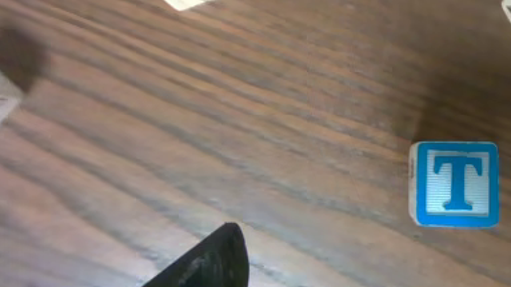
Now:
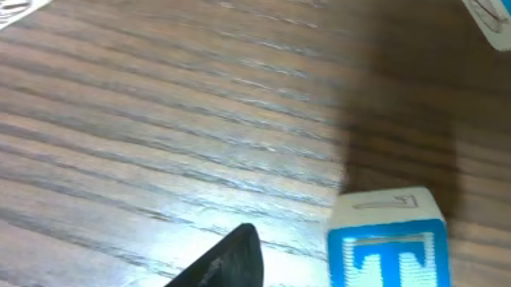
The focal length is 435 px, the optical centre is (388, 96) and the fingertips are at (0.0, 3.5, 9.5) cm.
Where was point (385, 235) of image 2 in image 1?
[456, 151]
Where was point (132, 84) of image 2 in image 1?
[278, 51]
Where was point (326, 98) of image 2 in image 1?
[411, 75]
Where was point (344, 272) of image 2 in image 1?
[426, 175]
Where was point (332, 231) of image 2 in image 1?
[420, 145]
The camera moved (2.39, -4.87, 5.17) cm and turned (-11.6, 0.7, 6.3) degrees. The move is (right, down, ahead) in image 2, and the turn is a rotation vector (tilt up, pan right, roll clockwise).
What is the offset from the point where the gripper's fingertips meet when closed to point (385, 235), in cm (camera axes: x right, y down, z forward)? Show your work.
Same point in image 1: (456, 151)
Lens distortion: small
Without the rotation = (456, 151) rotated by (11.6, -0.7, -6.3) degrees = (451, 55)
Disparity in y = 55 − 235 = -180 px
Pixels from centre = 55 − 96 = -41 px
Depth = (focal length × move down − pixels from centre × move ahead) / disparity = (435 × (-4.87) − (-41) × 5.17) / (-180) = (-2118.45 − (-211.97)) / (-180) = -1906.48 / (-180) = 10.6 cm
Right of the camera = (x − centre x) × depth / focal length = (385 − 388) × 10.6 / 435 = -0.1 cm
Down from the camera = (y − centre y) × depth / focal length = (235 − 96) × 10.6 / 435 = 3.4 cm
From the fingertips = (right, down, depth) − fingertips = (-0.1, 3.4, 10.6) − (0.0, 3.5, 9.5) = (-0.1, -0.1, 1.1) cm
Between the fingers? maybe
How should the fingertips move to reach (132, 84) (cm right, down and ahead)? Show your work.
Same point in image 1: (278, 51)
Lens distortion: small
Without the rotation = (278, 51) rotated by (11.6, -0.7, -6.3) degrees = (258, -28)
Disparity in x = 258 − 132 = 126 px
Pixels from centre = 258 − 388 = -130 px
Depth = (focal length × move right − pixels from centre × move ahead) / disparity = (435 × 2.39 − (-130) × 5.17) / 126 = (1039.65 − (-672.1)) / 126 = 1711.75 / 126 = 13.6 cm
Right of the camera = (x − centre x) × depth / focal length = (132 − 388) × 13.6 / 435 = -8.0 cm
Down from the camera = (y − centre y) × depth / focal length = (84 − 96) × 13.6 / 435 = -0.4 cm
From the fingertips = (right, down, depth) − fingertips = (-8.0, -0.4, 13.6) − (0.0, 3.5, 9.5) = (-8.0, -3.9, 4.1) cm
Between the fingers? no
